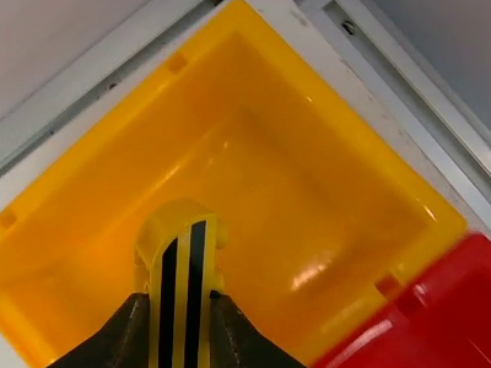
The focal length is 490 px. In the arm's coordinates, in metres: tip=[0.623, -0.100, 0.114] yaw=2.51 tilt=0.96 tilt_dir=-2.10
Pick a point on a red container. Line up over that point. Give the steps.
Red container: pixel (473, 319)
Going straight down, the gripper lands at: (178, 304)
Offset right in the picture ≈ 0.108 m
Offset up in the picture ≈ -0.007 m
Picture right, in the arm's axes = (cos(yaw), sin(yaw)) = (cos(2.51), sin(2.51)) = (-0.807, 0.590)
Picture up, in the arm's axes = (-sin(yaw), cos(yaw)) = (-0.590, -0.807)
Move = offset right * picture right + offset up * picture up = 0.108 * (-0.807, 0.590) + (-0.007) * (-0.590, -0.807) = (-0.083, 0.069) m
New position = tip + move = (0.623, -0.100) + (-0.083, 0.069) = (0.540, -0.031) m
Distance to move = sqrt((-0.083)^2 + 0.069^2) = 0.108 m
Already lined up (within 0.02 m)? 0.108 >= 0.02, so no
